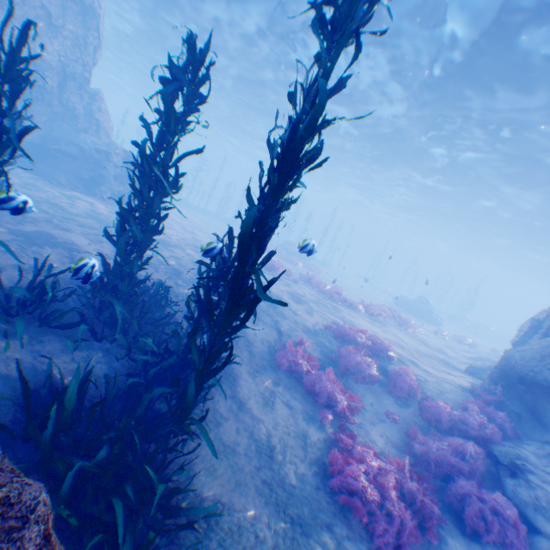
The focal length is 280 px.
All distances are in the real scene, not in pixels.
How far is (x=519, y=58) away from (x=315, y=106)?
14189 millimetres

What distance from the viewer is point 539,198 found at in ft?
69.9

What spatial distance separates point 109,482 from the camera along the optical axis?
3344mm

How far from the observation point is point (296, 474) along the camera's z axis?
523 cm

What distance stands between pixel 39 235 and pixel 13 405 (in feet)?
17.6

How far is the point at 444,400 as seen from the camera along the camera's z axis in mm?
8688

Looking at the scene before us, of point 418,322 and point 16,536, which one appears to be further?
point 418,322

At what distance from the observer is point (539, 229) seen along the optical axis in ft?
89.6

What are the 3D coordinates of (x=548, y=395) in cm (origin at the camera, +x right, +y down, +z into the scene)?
(731, 322, 734)

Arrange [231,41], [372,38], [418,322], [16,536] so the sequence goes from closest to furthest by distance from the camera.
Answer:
[16,536], [372,38], [231,41], [418,322]

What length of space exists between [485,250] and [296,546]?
5424 centimetres

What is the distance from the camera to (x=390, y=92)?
16.7m

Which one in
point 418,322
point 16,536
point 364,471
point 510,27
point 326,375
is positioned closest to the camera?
point 16,536

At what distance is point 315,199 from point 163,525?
7226cm

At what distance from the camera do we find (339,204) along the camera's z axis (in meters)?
63.0

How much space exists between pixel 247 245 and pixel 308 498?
183 inches

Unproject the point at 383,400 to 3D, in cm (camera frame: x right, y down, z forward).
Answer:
(334, 385, 846)

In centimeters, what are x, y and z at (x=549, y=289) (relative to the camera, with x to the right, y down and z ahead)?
(5310, 274, 5319)

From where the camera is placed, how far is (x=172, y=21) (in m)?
19.5

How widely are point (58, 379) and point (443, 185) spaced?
104ft

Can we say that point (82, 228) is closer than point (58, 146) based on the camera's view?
Yes

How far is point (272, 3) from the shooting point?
1391cm

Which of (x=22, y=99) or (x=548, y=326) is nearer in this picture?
(x=548, y=326)
